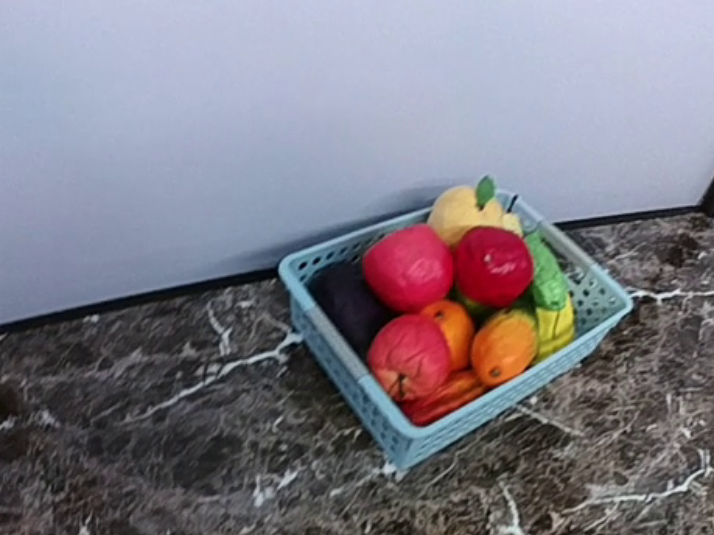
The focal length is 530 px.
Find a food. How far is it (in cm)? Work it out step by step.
Position in the image: (408, 269)
Endpoints: (374, 293), (446, 246)
Size in pixels = sqrt((446 - 374)^2 + (293 - 246)^2) = 86 px
Real size ≈ 7.2 cm
Distance = focal length * real size / size in pixels = 530 * 7.2 / 86 = 44.4 cm
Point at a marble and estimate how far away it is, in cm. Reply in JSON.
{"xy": [170, 434], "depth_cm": 43.4}
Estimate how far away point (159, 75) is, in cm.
38.9
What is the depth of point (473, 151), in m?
0.586
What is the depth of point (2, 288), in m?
0.465
